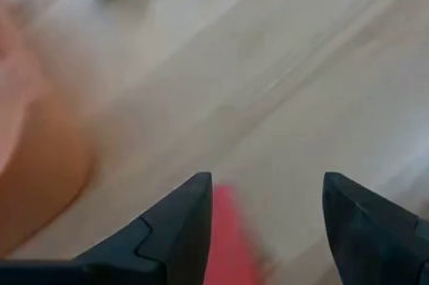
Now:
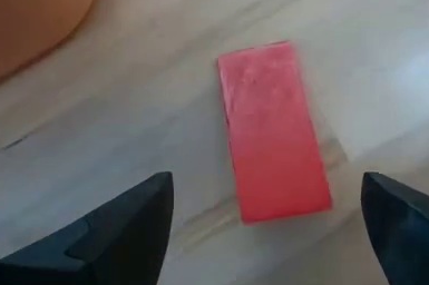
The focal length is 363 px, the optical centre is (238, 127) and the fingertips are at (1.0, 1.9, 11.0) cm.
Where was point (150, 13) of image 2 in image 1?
[130, 175]
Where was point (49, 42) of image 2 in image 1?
[57, 208]
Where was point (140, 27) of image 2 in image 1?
[124, 185]
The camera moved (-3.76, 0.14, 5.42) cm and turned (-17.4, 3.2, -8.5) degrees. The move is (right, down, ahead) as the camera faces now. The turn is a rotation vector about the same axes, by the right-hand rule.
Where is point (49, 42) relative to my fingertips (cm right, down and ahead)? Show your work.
Same point in image 1: (57, 208)
Lens distortion: small
Corrected for the turn = (57, 208) rotated by (17.4, -3.2, 8.5) degrees = (31, 68)
Disparity in y = 68 − 42 = 26 px
Pixels from centre = 68 − 127 = -59 px
Depth = (focal length × move down − pixels from centre × move ahead) ÷ disparity = (363 × 0.14 − (-59) × 5.42) ÷ 26 = (50.82 − (-319.78)) ÷ 26 = 370.6 ÷ 26 = 14.3 cm
Right of the camera = (x − centre x) × depth ÷ focal length = (49 − 238) × 14.3 ÷ 363 = -7.4 cm
Down from the camera = (y − centre y) × depth ÷ focal length = (42 − 127) × 14.3 ÷ 363 = -3.3 cm
From the fingertips = (right, down, depth) − fingertips = (-7.4, -3.3, 14.3) − (1.0, 1.9, 11.0) = (-8.4, -5.2, 3.3) cm
Would closing now pinch that exact spot? no
